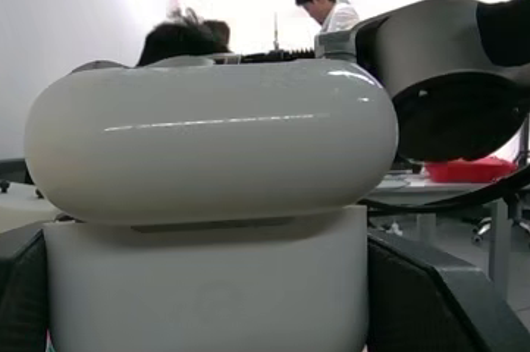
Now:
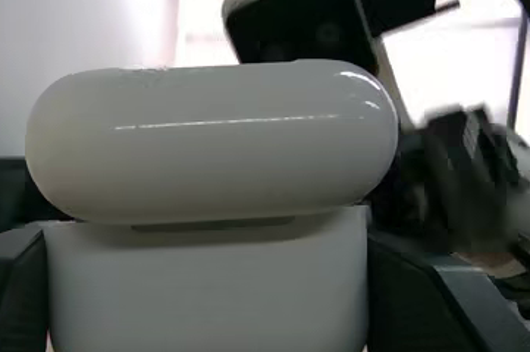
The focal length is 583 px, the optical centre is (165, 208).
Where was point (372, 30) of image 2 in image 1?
moved
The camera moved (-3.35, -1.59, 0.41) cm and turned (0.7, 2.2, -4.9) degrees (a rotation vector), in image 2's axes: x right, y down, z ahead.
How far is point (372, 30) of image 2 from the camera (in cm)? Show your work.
Same point in image 1: it moved, so can't triangulate
Estimated depth ≈ 19.1 cm
